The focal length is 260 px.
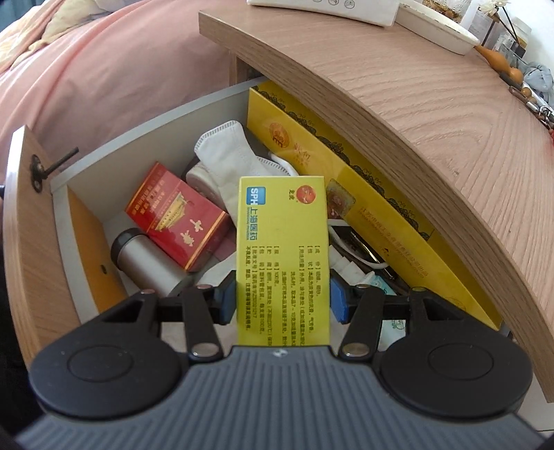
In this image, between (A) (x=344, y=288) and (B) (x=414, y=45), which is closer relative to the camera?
(A) (x=344, y=288)

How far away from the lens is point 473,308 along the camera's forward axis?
13.9cm

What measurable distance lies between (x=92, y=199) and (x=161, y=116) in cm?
9.3

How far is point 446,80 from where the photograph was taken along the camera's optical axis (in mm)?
148

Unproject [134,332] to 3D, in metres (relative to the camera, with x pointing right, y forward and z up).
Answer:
(-0.041, 0.058, -0.033)

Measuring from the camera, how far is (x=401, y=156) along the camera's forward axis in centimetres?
10.8

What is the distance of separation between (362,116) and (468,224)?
0.235ft

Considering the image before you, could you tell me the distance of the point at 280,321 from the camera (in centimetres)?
11.8

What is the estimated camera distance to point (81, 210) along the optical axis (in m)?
0.156

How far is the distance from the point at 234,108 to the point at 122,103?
14.8 cm

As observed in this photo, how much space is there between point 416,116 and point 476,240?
69mm

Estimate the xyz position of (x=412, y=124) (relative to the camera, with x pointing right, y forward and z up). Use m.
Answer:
(0.064, 0.109, 0.044)

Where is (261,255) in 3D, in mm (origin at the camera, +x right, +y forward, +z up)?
(-10, 126, -20)

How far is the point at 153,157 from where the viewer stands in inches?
7.90

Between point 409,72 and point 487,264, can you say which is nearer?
point 487,264

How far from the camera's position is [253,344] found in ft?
0.375

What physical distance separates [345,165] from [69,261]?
0.194m

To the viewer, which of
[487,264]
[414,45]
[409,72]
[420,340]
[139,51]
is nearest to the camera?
[420,340]

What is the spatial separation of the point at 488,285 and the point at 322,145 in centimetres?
13.9

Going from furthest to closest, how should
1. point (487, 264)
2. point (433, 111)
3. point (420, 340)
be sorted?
point (433, 111), point (487, 264), point (420, 340)

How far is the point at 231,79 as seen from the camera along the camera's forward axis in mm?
245

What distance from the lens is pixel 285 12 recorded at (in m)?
0.176

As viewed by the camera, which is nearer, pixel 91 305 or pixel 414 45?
pixel 91 305
